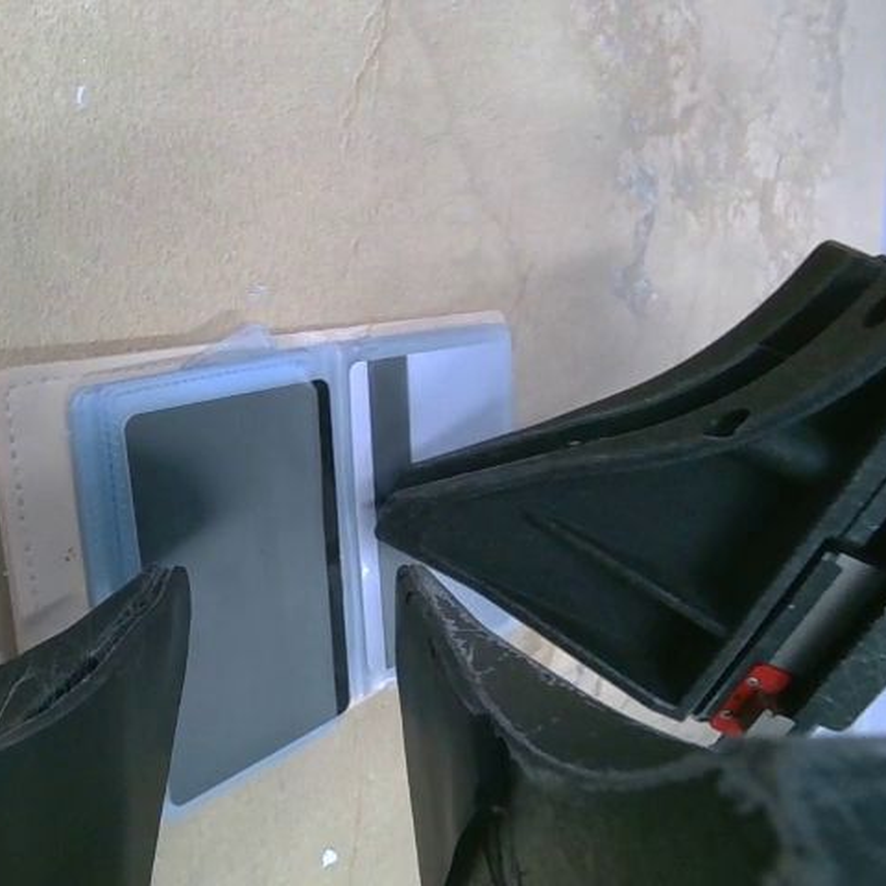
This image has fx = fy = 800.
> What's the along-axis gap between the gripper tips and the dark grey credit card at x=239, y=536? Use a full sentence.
To be level with the dark grey credit card at x=239, y=536, the gripper must still advance 23 millimeters.
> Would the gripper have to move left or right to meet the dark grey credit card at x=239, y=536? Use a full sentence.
To reach the dark grey credit card at x=239, y=536, the hand has to go left.
